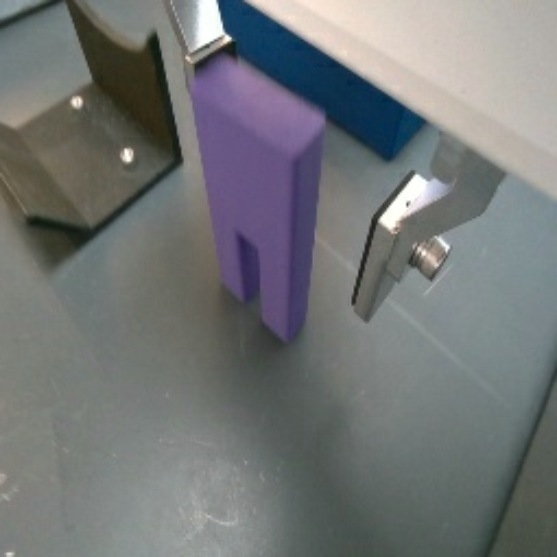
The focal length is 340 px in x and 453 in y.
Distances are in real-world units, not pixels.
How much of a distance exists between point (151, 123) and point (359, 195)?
15.8 centimetres

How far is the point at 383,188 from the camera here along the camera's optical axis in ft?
0.81

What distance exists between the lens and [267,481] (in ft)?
0.53

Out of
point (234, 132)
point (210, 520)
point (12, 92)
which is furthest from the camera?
point (12, 92)

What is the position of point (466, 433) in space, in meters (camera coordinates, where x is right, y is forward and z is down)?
(0.094, 0.172, 0.058)

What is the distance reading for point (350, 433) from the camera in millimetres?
171

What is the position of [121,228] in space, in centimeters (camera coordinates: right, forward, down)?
(-10.8, 23.0, -2.6)

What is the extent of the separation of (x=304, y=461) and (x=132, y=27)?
366 millimetres

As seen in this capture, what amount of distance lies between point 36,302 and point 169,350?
0.09 metres

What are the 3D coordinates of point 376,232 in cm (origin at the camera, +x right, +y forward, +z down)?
(3.3, 11.3, -1.1)

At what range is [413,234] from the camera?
0.10 metres

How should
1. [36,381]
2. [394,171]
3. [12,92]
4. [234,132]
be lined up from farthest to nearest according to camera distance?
1. [12,92]
2. [394,171]
3. [36,381]
4. [234,132]

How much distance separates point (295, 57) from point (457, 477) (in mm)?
247

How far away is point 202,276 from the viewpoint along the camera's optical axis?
0.697 ft

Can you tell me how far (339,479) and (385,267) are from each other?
0.284 feet

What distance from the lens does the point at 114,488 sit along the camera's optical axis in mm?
159

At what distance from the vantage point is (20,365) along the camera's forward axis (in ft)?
0.61

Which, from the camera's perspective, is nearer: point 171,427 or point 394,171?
point 171,427

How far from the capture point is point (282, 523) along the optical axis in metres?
0.15

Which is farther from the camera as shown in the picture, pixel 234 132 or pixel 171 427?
pixel 171 427

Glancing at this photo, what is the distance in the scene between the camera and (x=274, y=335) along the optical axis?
7.68 inches

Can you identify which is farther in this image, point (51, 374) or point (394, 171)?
point (394, 171)

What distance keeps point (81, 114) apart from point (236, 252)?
0.19 meters
